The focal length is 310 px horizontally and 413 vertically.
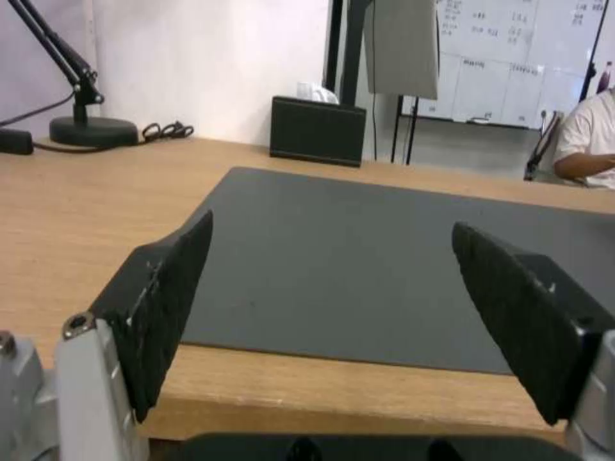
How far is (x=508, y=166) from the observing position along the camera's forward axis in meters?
3.12

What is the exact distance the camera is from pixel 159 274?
0.296 ft

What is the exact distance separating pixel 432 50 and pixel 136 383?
1855 mm

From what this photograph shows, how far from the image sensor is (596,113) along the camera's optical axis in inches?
70.62

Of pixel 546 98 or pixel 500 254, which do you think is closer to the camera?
pixel 500 254

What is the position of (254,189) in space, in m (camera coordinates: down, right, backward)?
(-0.048, -0.079, -0.467)

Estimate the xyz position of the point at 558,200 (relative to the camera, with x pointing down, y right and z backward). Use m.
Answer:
(-0.051, 0.537, -0.658)

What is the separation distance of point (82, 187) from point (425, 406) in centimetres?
43.5

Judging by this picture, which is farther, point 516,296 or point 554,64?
point 554,64

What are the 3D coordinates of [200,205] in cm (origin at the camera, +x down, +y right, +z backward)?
(-2.5, -13.3, -39.2)

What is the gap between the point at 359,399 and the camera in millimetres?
184

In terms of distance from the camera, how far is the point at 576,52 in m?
2.72

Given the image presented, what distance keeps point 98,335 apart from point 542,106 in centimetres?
366.8

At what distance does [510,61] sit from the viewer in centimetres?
272.4

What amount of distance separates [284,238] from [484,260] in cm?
24.7

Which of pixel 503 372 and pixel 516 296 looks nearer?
pixel 516 296

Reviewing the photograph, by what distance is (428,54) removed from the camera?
65.25 inches

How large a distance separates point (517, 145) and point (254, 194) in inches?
135.45

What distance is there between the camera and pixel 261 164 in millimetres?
631

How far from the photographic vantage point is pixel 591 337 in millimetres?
73

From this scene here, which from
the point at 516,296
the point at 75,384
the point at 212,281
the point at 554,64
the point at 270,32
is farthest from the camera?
the point at 554,64

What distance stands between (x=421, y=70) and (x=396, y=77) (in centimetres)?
18.2

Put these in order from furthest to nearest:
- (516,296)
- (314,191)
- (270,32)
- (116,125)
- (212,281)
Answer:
(270,32) > (116,125) > (314,191) > (212,281) > (516,296)
